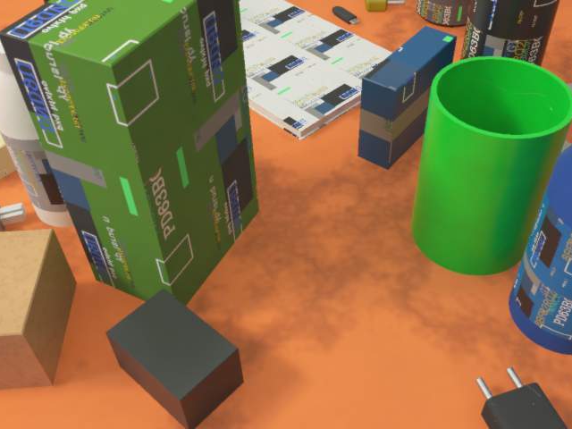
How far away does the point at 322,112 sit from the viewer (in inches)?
20.42

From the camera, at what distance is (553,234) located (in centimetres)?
31.7

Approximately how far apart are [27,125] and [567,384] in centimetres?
34.8

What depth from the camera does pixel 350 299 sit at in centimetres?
39.5

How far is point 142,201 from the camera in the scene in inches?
12.78

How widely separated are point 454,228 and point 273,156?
0.168 metres

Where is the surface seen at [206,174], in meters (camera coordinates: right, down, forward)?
(-0.046, -0.023, 0.368)

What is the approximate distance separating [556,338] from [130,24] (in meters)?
0.281

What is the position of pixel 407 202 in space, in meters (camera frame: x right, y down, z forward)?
(0.088, -0.009, 0.455)

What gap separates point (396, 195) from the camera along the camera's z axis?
46.0cm

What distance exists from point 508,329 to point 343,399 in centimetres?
11.1

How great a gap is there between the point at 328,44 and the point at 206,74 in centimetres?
28.5

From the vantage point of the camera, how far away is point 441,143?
1.160 feet

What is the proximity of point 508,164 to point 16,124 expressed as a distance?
0.287 m

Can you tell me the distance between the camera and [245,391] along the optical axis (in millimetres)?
354

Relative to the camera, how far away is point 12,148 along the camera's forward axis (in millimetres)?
405

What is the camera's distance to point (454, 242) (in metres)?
0.390

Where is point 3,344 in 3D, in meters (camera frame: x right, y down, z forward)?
(-0.144, 0.067, 0.330)
